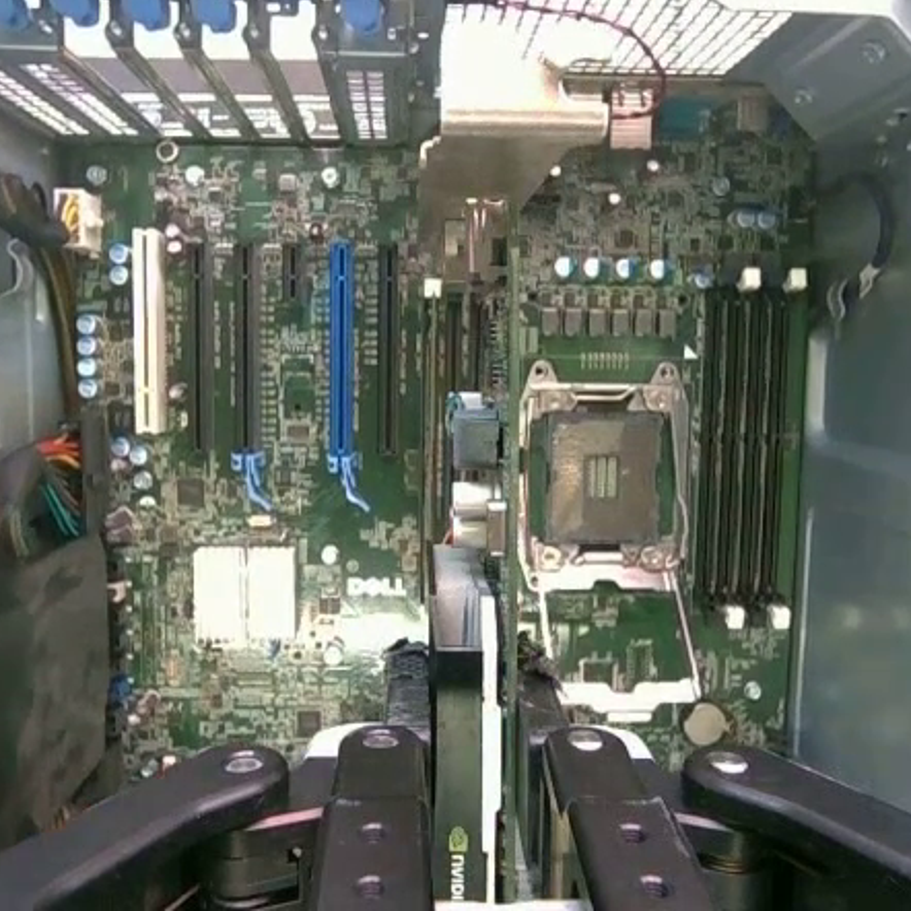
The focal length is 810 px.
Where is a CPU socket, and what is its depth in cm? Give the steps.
Location: (600, 510)
Edges: (602, 384), (602, 580)
Size in pixels = 580 - 384 = 196 px
True size: about 8.6 cm
Depth = focal length * true size / size in pixels = 810 * 8.6 / 196 = 35.5 cm
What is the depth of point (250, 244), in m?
0.349
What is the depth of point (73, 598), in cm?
30.6
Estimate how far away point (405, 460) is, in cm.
36.0
